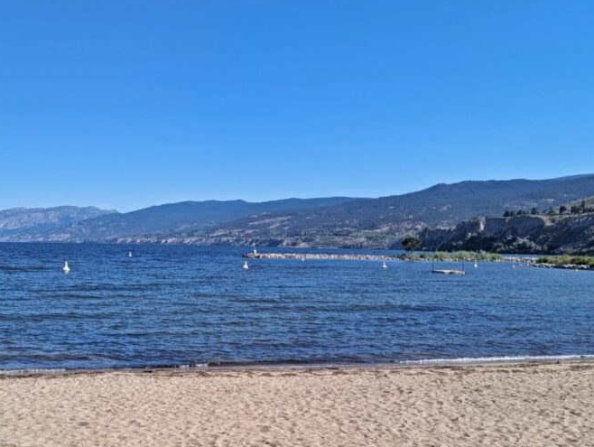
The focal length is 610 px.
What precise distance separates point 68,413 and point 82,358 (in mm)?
7887

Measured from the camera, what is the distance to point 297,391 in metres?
14.0

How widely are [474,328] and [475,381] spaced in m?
12.5

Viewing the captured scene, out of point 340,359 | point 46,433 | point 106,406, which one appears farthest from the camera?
point 340,359

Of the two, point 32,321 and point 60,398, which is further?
point 32,321

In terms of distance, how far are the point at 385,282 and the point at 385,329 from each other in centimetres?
3358

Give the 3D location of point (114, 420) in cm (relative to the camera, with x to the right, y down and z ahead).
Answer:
(-326, 349, 1083)

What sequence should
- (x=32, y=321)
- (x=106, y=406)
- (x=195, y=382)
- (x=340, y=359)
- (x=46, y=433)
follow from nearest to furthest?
(x=46, y=433) < (x=106, y=406) < (x=195, y=382) < (x=340, y=359) < (x=32, y=321)

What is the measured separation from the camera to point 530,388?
14611mm

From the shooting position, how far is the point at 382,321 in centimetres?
2882

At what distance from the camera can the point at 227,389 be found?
14054 millimetres

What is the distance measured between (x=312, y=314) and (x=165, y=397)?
1850 cm

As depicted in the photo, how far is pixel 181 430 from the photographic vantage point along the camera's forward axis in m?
10.3

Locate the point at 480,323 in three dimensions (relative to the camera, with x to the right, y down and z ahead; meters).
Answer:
(8.40, 4.58, 28.98)

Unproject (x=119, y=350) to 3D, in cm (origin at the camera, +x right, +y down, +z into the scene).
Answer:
(-590, 422, 2010)

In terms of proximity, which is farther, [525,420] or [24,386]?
[24,386]

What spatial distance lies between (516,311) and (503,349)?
13616 millimetres

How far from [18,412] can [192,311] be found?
19.8 meters

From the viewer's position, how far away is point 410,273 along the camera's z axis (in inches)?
3127

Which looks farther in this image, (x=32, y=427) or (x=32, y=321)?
(x=32, y=321)

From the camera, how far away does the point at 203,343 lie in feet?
71.5

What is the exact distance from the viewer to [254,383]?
14935 mm

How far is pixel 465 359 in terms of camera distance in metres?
19.7
